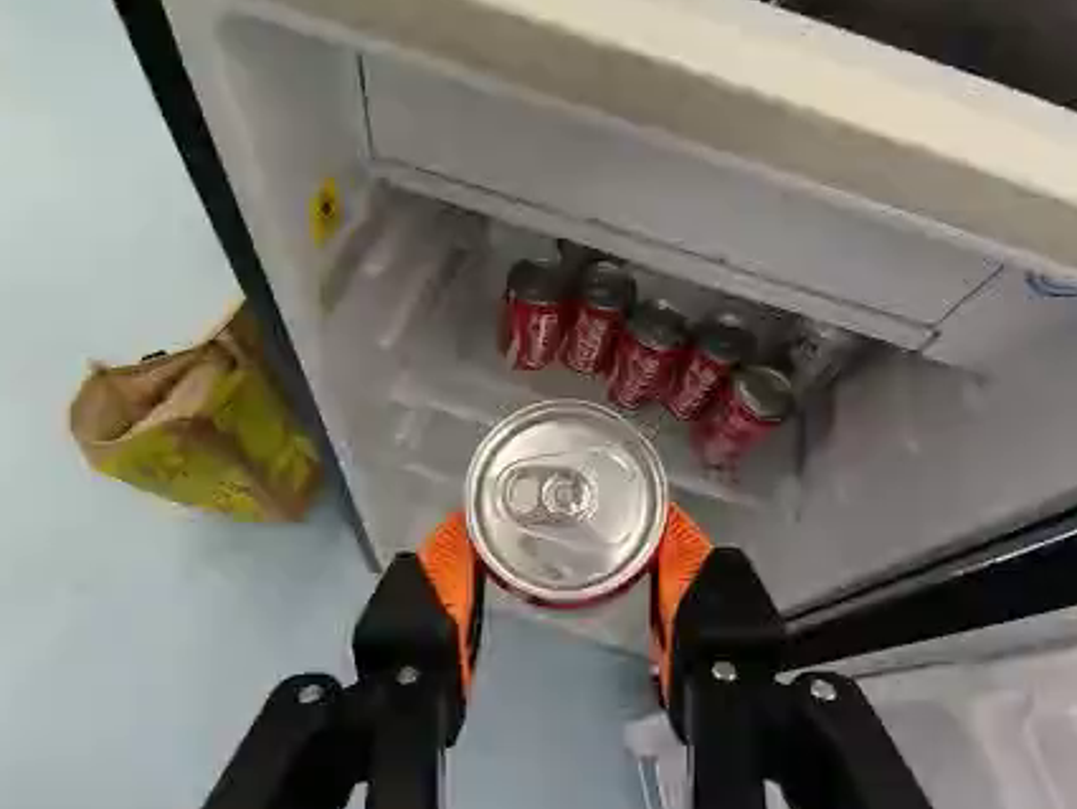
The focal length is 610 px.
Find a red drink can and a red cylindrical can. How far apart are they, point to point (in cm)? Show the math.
Red drink can: at (533, 292), depth ≈ 51.4 cm
Red cylindrical can: at (606, 287), depth ≈ 52.7 cm
Difference in the image plane ≈ 6.3 cm
Depth difference = 52.7 − 51.4 = 1.3 cm
Straight-line distance = √(difference in the image plane² + depth difference²) = √(6.3² + 1.3²) = 6.4 cm
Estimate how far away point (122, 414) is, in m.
0.677
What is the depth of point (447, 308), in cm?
57.6
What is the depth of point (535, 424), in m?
0.179
